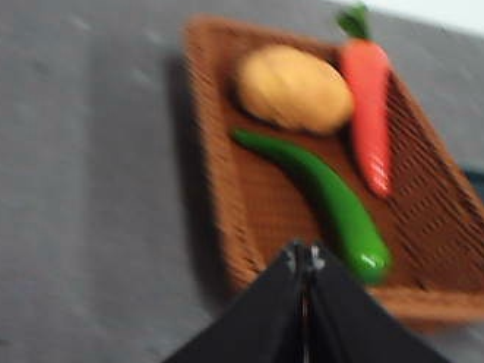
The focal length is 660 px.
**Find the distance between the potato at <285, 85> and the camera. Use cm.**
49.7 centimeters from the camera.

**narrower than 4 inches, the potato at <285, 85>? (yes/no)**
Yes

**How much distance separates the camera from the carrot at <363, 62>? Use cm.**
54.4 centimeters.

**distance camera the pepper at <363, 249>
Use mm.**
405 millimeters or so.

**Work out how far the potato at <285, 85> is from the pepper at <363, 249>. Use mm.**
Around 150 millimeters, point to point.

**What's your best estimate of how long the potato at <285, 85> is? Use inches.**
It measures roughly 3.8 inches.

